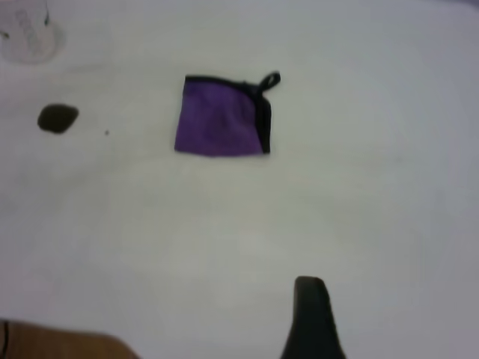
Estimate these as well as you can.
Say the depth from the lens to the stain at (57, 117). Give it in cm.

Roughly 59.7 cm.

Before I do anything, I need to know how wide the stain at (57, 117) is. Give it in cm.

Roughly 4.4 cm.

